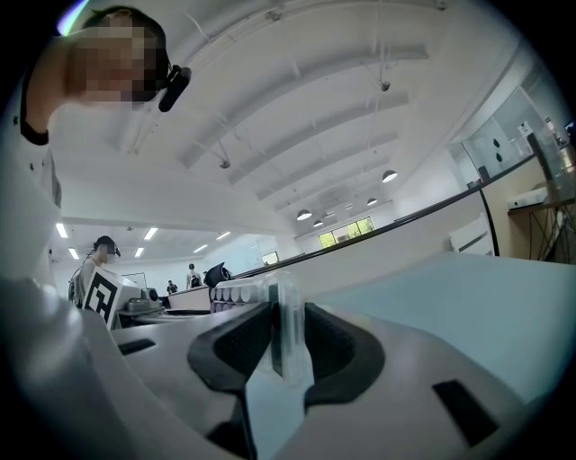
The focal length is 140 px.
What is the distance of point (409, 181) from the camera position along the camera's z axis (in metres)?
3.66

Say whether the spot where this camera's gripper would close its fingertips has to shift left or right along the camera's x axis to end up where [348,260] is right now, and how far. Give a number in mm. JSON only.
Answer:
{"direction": "right", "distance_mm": 352}

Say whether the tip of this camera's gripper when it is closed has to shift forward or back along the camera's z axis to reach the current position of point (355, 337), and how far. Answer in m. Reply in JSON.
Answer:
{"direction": "back", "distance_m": 0.054}

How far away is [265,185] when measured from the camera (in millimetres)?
4261

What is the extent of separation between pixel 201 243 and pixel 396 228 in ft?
20.69

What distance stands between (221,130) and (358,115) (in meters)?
3.06

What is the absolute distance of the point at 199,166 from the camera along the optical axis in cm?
246.4

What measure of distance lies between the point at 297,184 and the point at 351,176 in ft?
7.14

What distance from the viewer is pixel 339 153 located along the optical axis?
3.81 m

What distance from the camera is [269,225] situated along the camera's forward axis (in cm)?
488.5

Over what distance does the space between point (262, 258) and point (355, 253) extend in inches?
188.95

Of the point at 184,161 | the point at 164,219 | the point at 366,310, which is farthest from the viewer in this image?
the point at 184,161

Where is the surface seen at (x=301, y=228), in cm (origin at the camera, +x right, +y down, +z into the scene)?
(63.6, -28.3, 620.1)

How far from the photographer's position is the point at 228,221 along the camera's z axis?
3.26 meters

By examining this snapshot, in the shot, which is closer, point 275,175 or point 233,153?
point 233,153

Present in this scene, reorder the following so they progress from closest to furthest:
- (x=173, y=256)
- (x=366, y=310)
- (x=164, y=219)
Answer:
1. (x=366, y=310)
2. (x=164, y=219)
3. (x=173, y=256)

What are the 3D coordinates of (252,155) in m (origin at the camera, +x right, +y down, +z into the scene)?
(-0.868, -1.929, 2.983)

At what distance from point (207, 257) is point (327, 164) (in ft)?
20.66

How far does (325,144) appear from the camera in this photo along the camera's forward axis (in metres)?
3.29

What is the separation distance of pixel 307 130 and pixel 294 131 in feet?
1.08

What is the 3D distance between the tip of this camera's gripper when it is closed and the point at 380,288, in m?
0.65

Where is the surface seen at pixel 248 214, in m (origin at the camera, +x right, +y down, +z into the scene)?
(-1.201, -0.631, 4.044)

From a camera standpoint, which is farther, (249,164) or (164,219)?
(249,164)

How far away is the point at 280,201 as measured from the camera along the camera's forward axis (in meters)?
5.22

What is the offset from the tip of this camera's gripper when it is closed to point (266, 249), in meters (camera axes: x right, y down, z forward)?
(-0.824, 0.516, 5.145)

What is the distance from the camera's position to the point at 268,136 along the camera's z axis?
2611 millimetres
